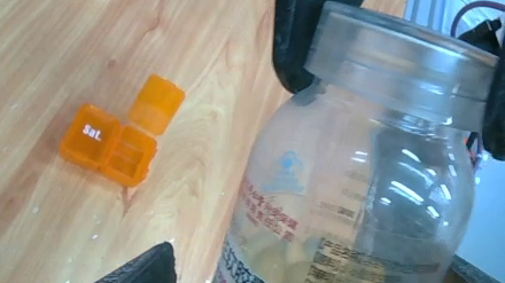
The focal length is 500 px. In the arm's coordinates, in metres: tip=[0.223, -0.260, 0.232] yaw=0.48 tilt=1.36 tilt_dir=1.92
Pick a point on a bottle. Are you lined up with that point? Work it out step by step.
Bottle: at (355, 199)
Spot straight below the gripper: (300, 253)
Gap right in the image ≈ -0.025 m, ignoring height (the point only appears right of the landing spot because of the viewpoint)
Gap up in the image ≈ -0.011 m, ignoring height (the point only appears above the landing spot because of the viewpoint)
Image right, in the arm's axes = (cos(yaw), sin(yaw)) = (cos(0.48), sin(0.48)) = (0.887, 0.462)
Image up, in the arm's axes = (-sin(yaw), cos(yaw)) = (-0.462, 0.887)
Move = gap right · image right + gap up · image up = -0.025 · (0.887, 0.462) + (-0.011) · (-0.462, 0.887) = (-0.017, -0.021) m
New position = tip + move = (0.223, -0.260) + (-0.017, -0.021) = (0.206, -0.281) m
Length of the move = √((-0.017)² + (-0.021)²) = 0.027 m
Lined up (within 0.02 m)? 0.027 ≥ 0.02, so no
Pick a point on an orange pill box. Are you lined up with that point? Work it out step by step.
Orange pill box: at (111, 148)
Spot straight below the gripper: (300, 253)
Gap right in the image ≈ -0.031 m
Gap up in the image ≈ 0.125 m
Image right, in the arm's axes = (cos(yaw), sin(yaw)) = (cos(0.48), sin(0.48)) = (0.887, 0.462)
Image up, in the arm's axes = (-sin(yaw), cos(yaw)) = (-0.462, 0.887)
Move = gap right · image right + gap up · image up = -0.031 · (0.887, 0.462) + 0.125 · (-0.462, 0.887) = (-0.085, 0.097) m
New position = tip + move = (0.223, -0.260) + (-0.085, 0.097) = (0.138, -0.163) m
Length of the move = √((-0.085)² + 0.097²) = 0.129 m
Lined up (within 0.02 m)? 0.129 ≥ 0.02, so no
